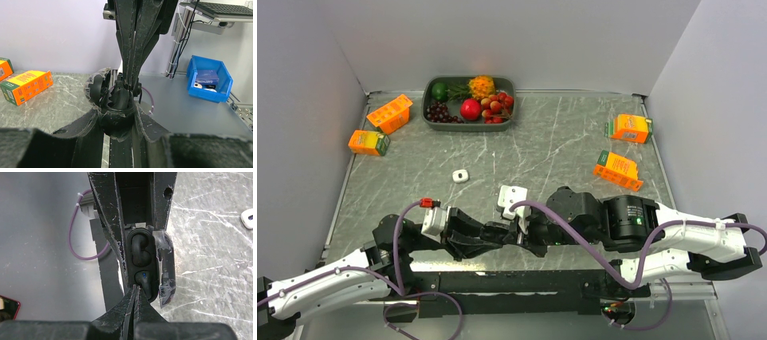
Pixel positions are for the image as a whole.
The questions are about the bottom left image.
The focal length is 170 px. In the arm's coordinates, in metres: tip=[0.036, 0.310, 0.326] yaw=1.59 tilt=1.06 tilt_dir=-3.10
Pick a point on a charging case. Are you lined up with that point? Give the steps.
Charging case: at (143, 259)
Spot straight below the gripper: (146, 298)
Offset right in the image ~ 0.007 m
Offset up in the image ~ 0.027 m
Image right, in the arm's axes = (cos(yaw), sin(yaw)) = (cos(1.59), sin(1.59)) = (-0.019, 1.000)
Image up, in the arm's axes = (-sin(yaw), cos(yaw)) = (-1.000, -0.019)
Move = offset right * image right + offset up * image up = 0.007 * (-0.019, 1.000) + 0.027 * (-1.000, -0.019) = (-0.027, 0.006) m
New position = tip + move = (0.036, 0.310) + (-0.027, 0.006) = (0.009, 0.316) m
Distance to move = sqrt((-0.027)**2 + 0.006**2) = 0.028 m
Lined up (within 0.02 m)? 0.028 >= 0.02, so no
